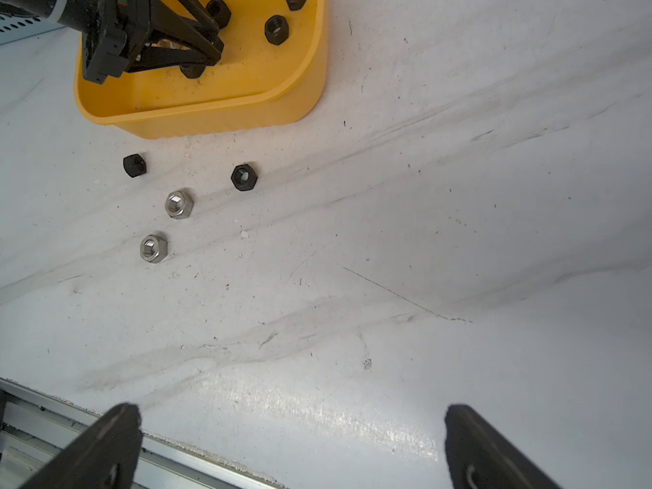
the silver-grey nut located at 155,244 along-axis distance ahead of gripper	216 mm
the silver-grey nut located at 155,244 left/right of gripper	left
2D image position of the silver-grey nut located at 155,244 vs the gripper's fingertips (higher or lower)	higher
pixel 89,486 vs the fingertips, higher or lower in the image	lower
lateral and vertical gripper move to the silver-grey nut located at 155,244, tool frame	137 mm to the left and 59 mm down
